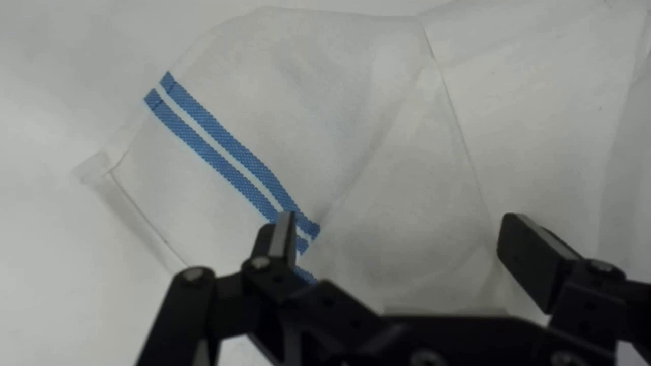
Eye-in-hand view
Operator: What's the depth of point 383,116 in this frame?
Options: 19.0 centimetres | 34.7 centimetres
Robot: 19.0 centimetres
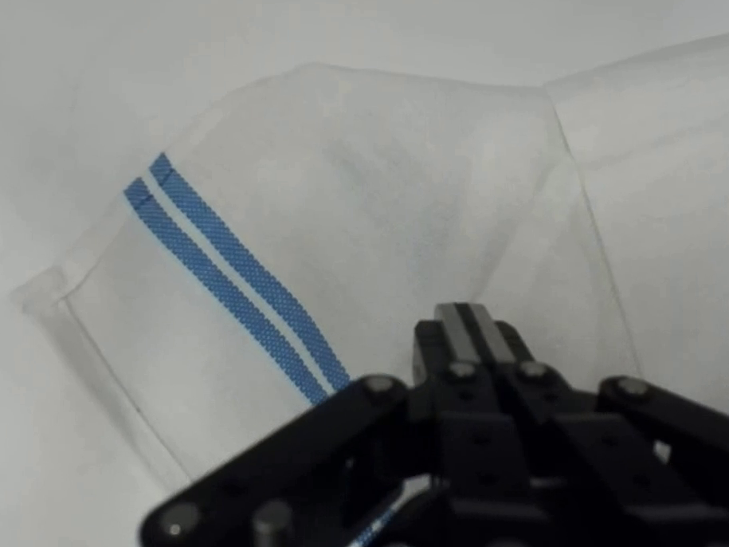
Operator: What's the depth of point 528,325 in this frame?
Options: 6.2 centimetres | 9.0 centimetres | 13.0 centimetres | 18.8 centimetres
Robot: 18.8 centimetres
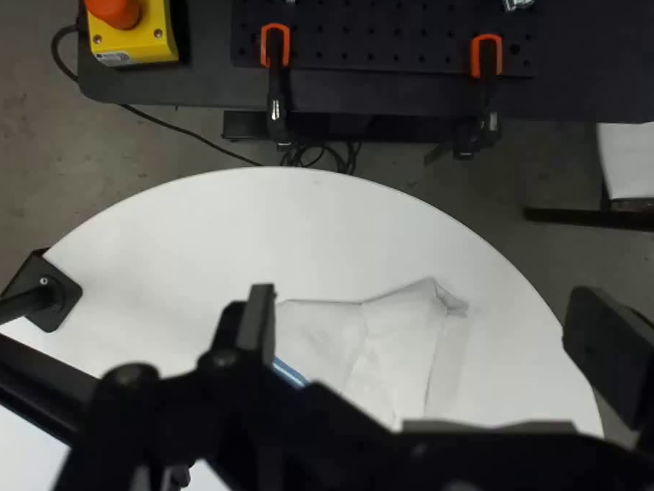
Operator: What's the depth of point 336,213 in this frame?
Options: 18.0 centimetres | 35.5 centimetres | 70.3 centimetres | 139.2 centimetres
Robot: 70.3 centimetres
